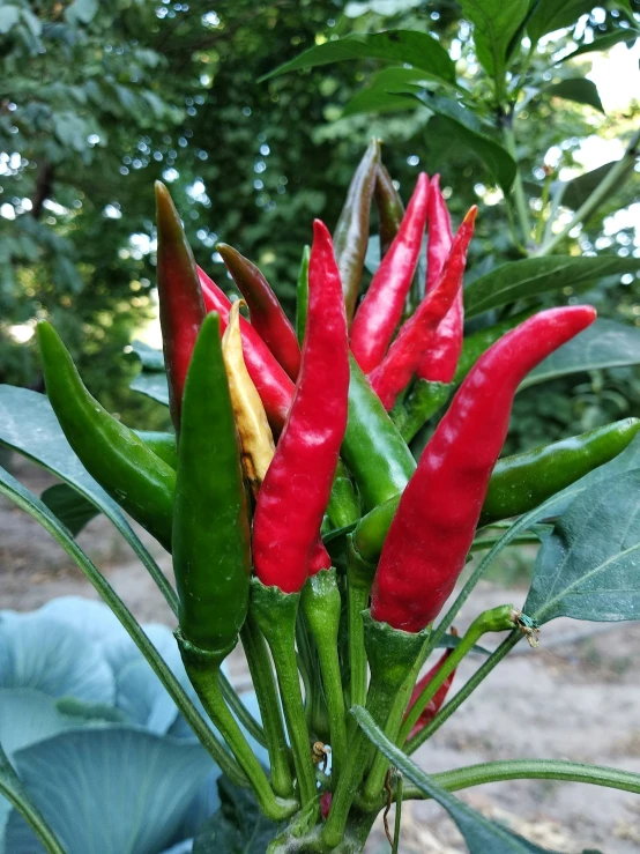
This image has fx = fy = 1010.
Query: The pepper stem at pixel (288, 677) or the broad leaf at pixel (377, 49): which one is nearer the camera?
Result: pepper stem
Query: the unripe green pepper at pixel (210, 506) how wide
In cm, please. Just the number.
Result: 1.2
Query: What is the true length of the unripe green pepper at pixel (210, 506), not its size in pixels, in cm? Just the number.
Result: 6.0
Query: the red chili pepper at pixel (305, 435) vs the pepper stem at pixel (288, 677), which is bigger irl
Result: red chili pepper
